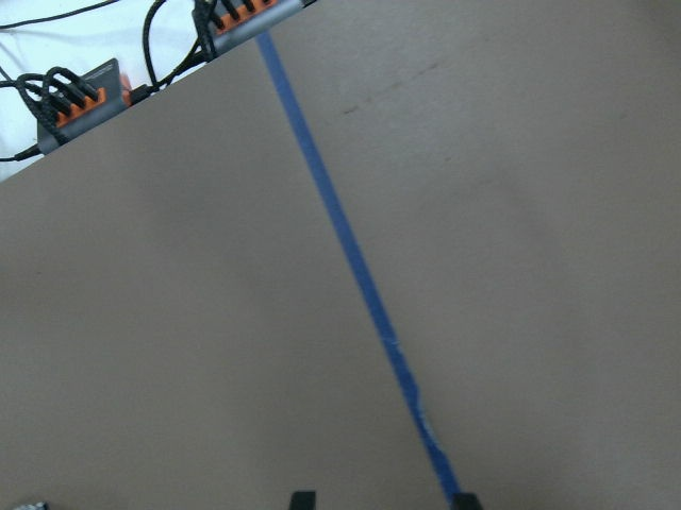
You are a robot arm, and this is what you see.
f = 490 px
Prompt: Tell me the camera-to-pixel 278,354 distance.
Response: 0.317 m

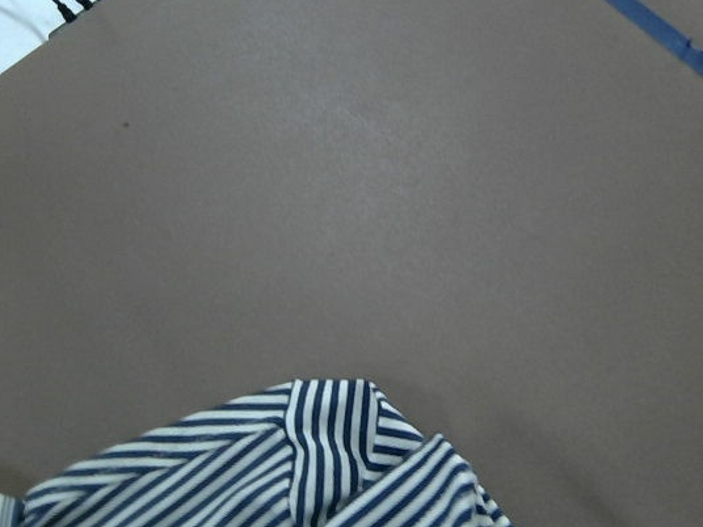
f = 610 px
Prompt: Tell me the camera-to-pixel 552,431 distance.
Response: 0.223 m

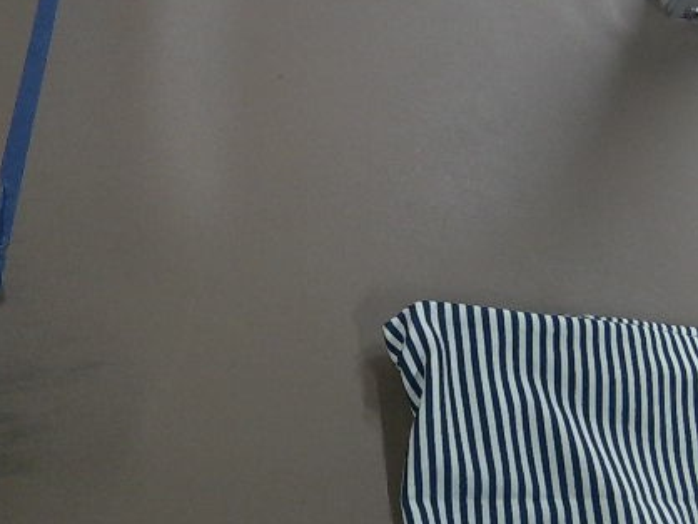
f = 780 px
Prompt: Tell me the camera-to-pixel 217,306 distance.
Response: 0.348 m

